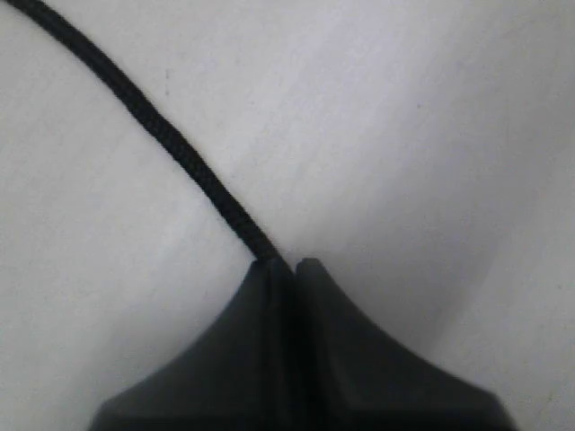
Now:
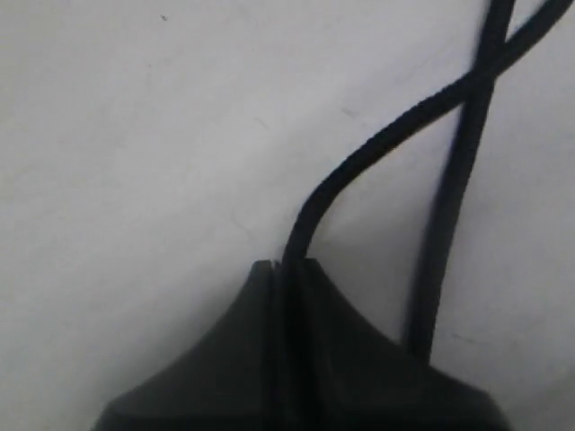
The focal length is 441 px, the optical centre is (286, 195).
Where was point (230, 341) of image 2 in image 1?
on the gripper
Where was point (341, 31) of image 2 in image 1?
out of view
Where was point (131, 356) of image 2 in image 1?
out of view
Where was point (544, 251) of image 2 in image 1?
out of view
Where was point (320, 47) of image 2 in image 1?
out of view
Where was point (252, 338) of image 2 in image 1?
on the gripper
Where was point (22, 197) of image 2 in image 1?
out of view
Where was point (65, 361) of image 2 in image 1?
out of view
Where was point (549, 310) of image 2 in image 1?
out of view
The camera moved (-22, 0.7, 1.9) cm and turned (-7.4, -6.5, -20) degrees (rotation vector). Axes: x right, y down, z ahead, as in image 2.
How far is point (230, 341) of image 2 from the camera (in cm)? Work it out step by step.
In image 1: it moves with the camera, so can't triangulate
Estimated depth ≈ 7.7 cm
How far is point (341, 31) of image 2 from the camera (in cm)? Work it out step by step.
In image 1: out of view, so can't triangulate
Estimated depth ≈ 13.1 cm
